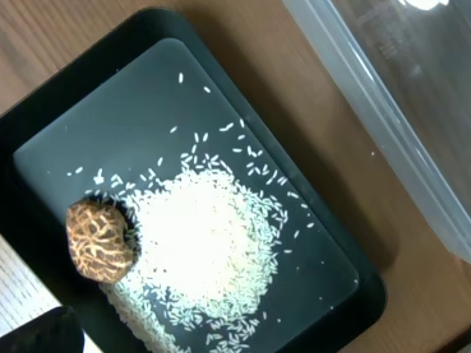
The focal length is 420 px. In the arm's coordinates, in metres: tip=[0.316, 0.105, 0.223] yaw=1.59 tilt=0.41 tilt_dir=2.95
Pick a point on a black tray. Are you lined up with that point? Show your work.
Black tray: at (22, 184)
Spot straight below the gripper: (249, 207)
Offset right in the picture ~ -0.173 m
Offset up in the picture ~ 0.016 m
Picture right, in the arm's axes = (cos(yaw), sin(yaw)) = (cos(1.59), sin(1.59)) = (-0.019, 1.000)
Picture up, in the arm's axes = (-sin(yaw), cos(yaw)) = (-1.000, -0.019)
Move = offset right * picture right + offset up * picture up = -0.173 * (-0.019, 1.000) + 0.016 * (-1.000, -0.019) = (-0.013, -0.173) m
New position = tip + move = (0.316, 0.105) + (-0.013, -0.173) = (0.303, -0.068) m
Distance to move = sqrt((-0.013)**2 + (-0.173)**2) = 0.173 m
Lined up (within 0.02 m)? 0.173 >= 0.02, so no
